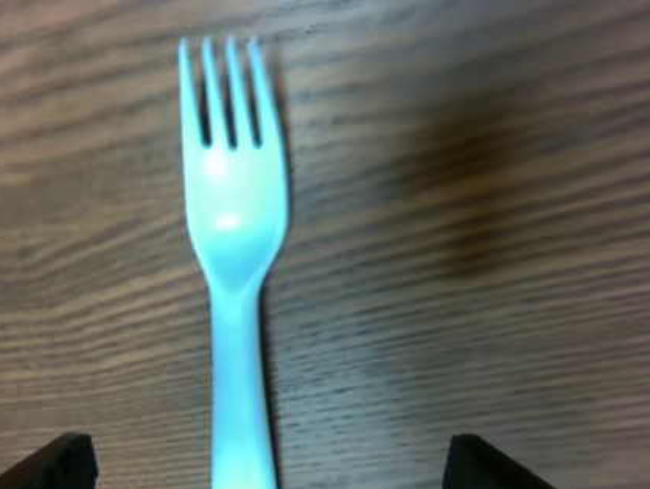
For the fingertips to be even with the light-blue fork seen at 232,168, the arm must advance 46 millimetres.
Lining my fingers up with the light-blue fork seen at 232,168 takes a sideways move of 7 millimetres left.
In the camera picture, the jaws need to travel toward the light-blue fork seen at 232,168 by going up.
